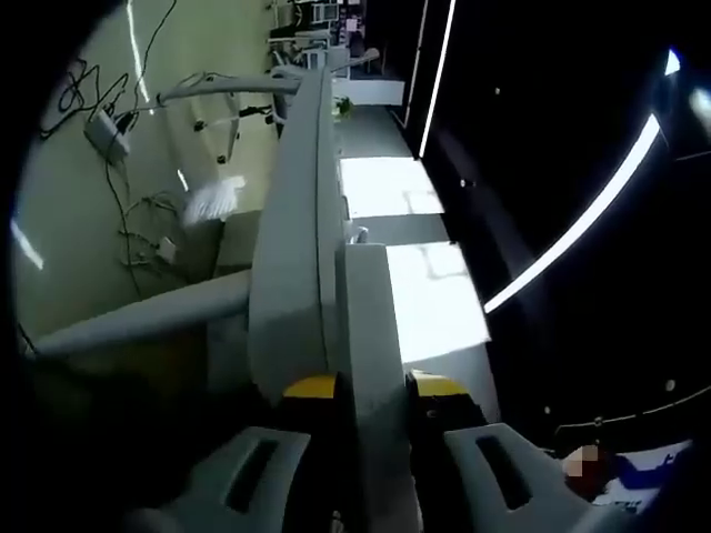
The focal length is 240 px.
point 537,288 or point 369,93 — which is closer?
point 537,288

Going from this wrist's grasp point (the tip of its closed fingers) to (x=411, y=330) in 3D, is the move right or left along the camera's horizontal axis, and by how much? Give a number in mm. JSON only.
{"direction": "right", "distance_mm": 520}

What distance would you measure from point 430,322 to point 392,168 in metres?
3.142

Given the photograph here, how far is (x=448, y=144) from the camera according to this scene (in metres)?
3.603

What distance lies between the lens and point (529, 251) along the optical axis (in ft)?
7.459

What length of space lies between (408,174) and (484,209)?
1.916m

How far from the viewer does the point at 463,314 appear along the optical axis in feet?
9.820

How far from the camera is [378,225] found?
11.840 ft

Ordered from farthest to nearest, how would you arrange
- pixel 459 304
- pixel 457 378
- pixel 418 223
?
pixel 418 223, pixel 459 304, pixel 457 378

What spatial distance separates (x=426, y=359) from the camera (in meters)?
2.677

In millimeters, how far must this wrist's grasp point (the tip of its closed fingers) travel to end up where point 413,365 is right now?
2810

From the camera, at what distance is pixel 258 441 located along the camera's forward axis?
2.12 inches

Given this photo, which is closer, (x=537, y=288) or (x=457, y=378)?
(x=537, y=288)

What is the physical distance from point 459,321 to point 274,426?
3209 millimetres

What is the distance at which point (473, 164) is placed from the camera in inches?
121.02

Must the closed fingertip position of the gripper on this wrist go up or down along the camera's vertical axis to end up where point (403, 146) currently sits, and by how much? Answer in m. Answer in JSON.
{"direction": "up", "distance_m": 2.823}

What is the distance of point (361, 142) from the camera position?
15.731 feet

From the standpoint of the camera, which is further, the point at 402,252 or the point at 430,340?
the point at 402,252

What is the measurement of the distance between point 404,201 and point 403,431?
411.5 cm

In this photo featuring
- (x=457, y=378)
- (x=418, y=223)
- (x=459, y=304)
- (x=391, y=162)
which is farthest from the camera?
(x=391, y=162)

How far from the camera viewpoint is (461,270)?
3347 mm

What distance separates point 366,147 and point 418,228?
96.62 inches

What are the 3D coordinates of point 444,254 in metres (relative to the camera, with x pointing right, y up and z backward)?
(1.144, 0.180, -3.483)

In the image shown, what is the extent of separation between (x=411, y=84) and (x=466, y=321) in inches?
197.61

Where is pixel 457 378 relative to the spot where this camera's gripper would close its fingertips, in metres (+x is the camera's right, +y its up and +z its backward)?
(1.088, -1.353, -2.434)

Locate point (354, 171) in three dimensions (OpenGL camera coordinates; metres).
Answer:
(-0.311, 1.859, -4.306)

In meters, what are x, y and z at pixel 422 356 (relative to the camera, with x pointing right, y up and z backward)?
(0.642, -1.119, -2.692)
